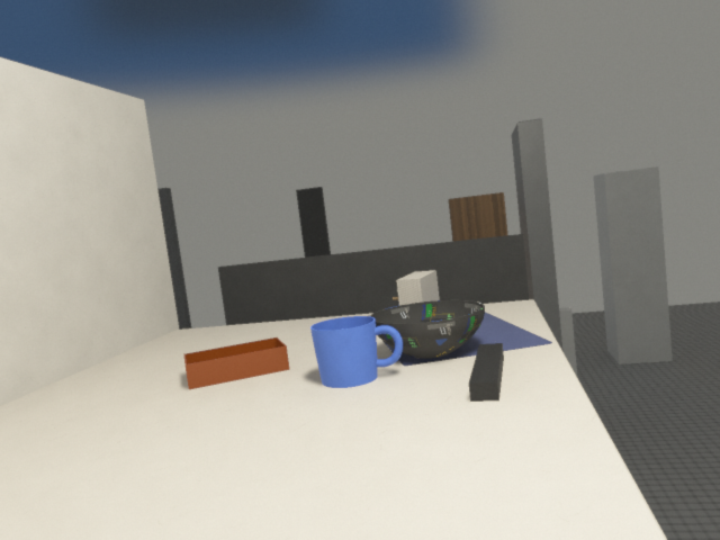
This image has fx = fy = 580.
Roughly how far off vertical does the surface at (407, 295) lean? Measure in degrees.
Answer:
0
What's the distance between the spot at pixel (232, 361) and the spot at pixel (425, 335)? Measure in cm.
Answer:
27
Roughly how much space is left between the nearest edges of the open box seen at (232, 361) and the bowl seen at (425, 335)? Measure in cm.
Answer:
13
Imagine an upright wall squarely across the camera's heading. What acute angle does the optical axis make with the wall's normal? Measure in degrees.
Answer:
6
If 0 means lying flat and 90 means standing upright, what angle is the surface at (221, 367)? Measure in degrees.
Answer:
90
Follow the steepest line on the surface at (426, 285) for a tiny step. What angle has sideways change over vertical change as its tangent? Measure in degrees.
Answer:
0
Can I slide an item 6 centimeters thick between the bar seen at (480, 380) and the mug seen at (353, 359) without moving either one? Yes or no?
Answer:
Yes
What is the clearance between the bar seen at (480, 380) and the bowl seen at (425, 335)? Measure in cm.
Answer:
2
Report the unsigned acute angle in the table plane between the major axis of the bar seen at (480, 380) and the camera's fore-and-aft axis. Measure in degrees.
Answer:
16
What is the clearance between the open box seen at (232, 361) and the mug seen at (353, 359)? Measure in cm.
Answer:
8
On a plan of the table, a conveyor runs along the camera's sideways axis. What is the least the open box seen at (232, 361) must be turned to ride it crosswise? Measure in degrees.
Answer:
72
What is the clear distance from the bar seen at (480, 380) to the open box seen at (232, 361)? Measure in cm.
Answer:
27
